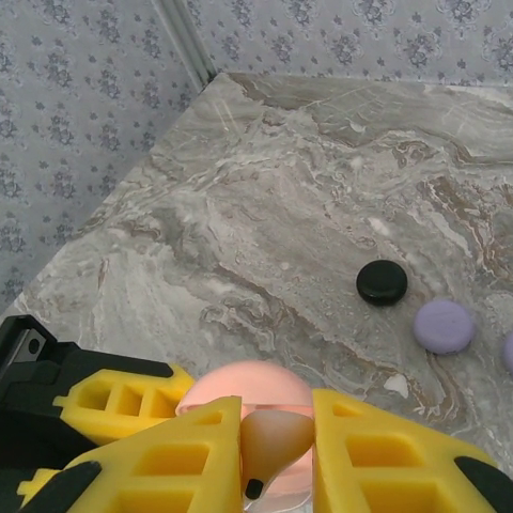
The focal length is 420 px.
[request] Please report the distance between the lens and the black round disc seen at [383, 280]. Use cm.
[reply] 40.4 centimetres
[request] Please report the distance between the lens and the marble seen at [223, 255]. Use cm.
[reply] 51.5 centimetres
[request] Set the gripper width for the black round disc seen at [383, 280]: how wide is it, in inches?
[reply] 1.9 inches
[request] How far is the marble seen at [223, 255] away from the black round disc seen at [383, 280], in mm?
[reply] 202 millimetres
